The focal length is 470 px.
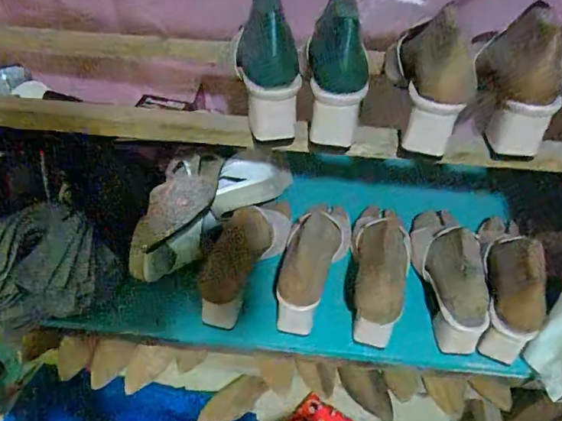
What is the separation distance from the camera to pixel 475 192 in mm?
768

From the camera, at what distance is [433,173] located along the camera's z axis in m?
0.777

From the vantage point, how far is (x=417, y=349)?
0.626m

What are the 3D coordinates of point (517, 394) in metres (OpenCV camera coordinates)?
(0.445, 0.347, 0.899)

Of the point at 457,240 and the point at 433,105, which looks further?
the point at 457,240

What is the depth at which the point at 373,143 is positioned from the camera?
51.7 centimetres

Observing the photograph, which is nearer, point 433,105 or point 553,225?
point 433,105

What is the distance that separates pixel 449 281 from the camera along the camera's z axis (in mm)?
602

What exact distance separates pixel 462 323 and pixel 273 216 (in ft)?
0.946

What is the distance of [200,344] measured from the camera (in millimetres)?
628

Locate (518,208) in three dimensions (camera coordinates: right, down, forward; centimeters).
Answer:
(37.2, -0.4, 74.5)

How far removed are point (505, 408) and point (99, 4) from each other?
3.423 feet

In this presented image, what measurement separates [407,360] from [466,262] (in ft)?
0.486

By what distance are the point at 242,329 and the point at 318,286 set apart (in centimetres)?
13.6

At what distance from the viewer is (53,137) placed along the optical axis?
683 mm

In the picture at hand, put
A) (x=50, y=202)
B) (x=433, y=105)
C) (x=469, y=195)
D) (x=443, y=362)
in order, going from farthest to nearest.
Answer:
(x=469, y=195) → (x=50, y=202) → (x=443, y=362) → (x=433, y=105)

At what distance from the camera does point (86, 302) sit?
61.9 centimetres

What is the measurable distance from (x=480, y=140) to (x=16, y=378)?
1.161m

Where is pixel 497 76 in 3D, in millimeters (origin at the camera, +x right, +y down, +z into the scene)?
(216, -135, 475)

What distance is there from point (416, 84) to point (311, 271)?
238 mm

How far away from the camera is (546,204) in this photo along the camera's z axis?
0.723m

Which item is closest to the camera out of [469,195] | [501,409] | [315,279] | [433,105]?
[433,105]
